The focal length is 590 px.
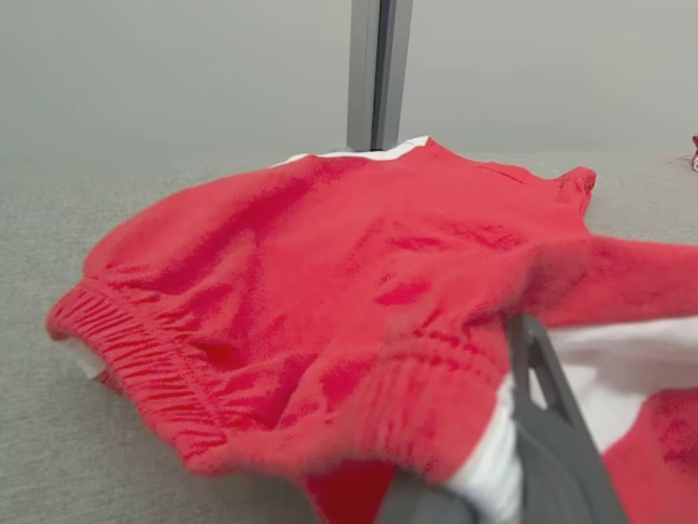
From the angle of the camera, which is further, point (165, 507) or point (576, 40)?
point (576, 40)

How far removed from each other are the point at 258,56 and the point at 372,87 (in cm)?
12.9

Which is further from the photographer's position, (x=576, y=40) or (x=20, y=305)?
(x=576, y=40)

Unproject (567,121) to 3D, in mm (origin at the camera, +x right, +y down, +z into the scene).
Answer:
(301, -200, 790)

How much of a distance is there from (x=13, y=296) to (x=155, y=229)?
0.08 meters

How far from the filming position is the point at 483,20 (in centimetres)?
69.1

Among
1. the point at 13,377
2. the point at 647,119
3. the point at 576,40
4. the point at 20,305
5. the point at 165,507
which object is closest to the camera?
the point at 165,507

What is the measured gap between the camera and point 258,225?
25.8 centimetres

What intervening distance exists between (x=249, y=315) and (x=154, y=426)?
5.7cm

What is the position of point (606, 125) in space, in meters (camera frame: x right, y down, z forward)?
(0.367, -0.202, 0.801)

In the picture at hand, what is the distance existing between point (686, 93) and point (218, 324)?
0.84 meters

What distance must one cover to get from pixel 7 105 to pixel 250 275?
53.5cm

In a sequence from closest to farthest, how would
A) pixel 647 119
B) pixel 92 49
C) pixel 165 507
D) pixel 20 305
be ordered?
pixel 165 507, pixel 20 305, pixel 92 49, pixel 647 119

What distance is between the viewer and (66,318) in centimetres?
20.7

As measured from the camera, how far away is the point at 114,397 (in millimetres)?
225

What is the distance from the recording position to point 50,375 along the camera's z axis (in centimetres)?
23.4

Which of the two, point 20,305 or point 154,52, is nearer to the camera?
point 20,305

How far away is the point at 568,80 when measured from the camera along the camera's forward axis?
29.68 inches

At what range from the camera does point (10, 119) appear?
672 mm

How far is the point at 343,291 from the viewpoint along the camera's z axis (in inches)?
8.80

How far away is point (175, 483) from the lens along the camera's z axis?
19.7 centimetres

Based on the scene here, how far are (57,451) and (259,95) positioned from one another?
21.56 inches

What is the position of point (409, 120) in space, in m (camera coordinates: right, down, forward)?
(0.076, -0.177, 0.750)
